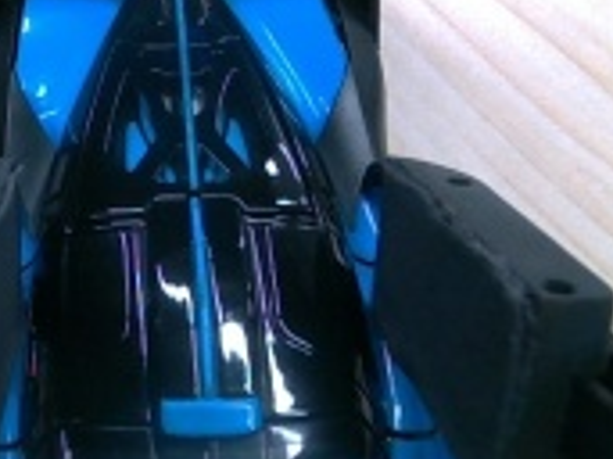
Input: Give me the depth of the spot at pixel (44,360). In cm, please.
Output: 8.7 cm.
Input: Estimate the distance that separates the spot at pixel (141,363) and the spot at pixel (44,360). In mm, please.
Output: Just about 12 mm.
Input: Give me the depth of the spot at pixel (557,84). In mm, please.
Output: About 169 mm from the camera.
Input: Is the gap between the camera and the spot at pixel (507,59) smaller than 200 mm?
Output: Yes.
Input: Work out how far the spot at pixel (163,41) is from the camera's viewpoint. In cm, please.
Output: The camera is 10.8 cm from the spot at pixel (163,41).
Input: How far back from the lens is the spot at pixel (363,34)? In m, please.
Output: The depth is 0.118 m.
